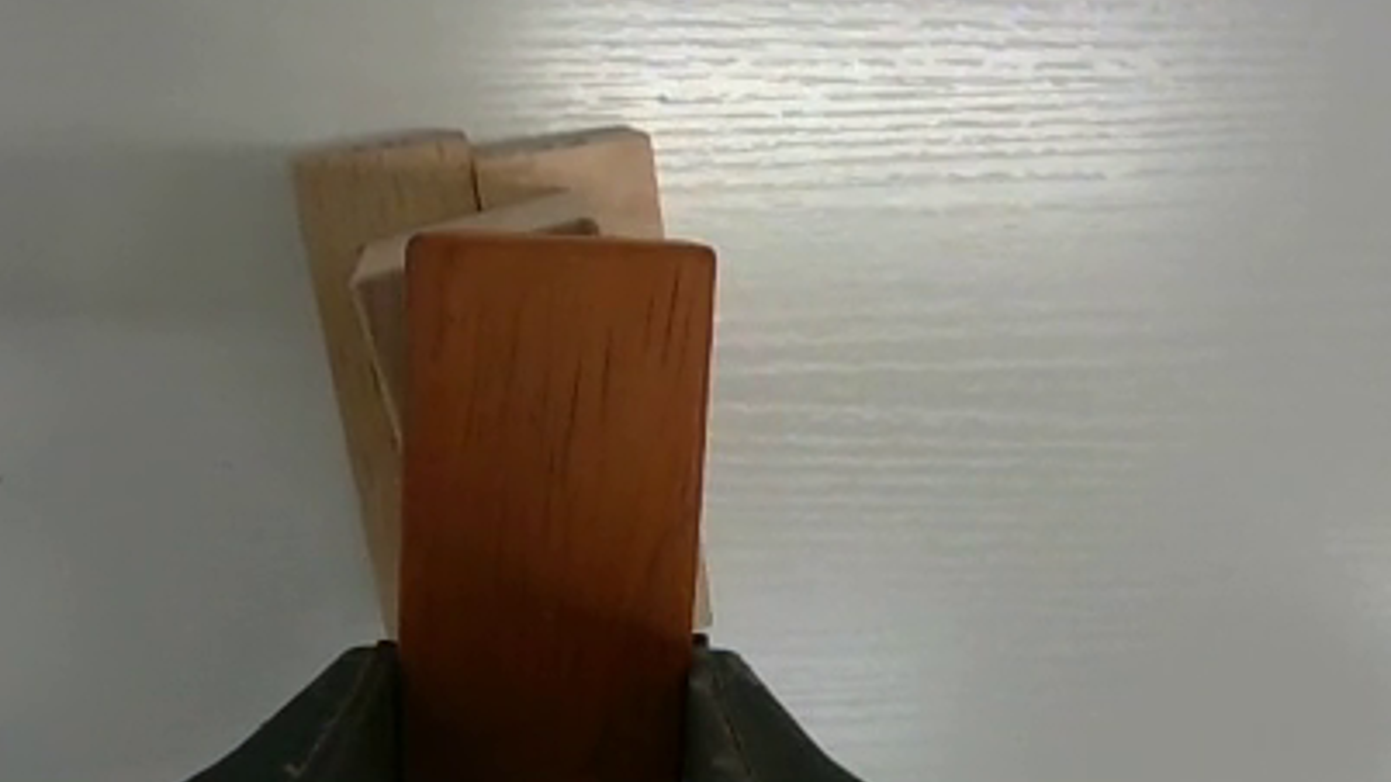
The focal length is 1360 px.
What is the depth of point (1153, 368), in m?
0.219
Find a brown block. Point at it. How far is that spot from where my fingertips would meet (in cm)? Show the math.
Where the fingertips would meet: pixel (539, 672), depth ≈ 14.9 cm
Brown block: pixel (562, 347), depth ≈ 12.8 cm
Forward = object depth − fingertip depth = 12.8 − 14.9 = -2.1 cm
Right of the fingertips ≈ 0.3 cm
Down from the fingertips ≈ -3.3 cm
Total distance = √(forward² + right² + down²) = √((-2.1)² + 0.3² + (-3.3)²) = 3.9 cm
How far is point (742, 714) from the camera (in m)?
0.116
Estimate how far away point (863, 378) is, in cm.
21.4
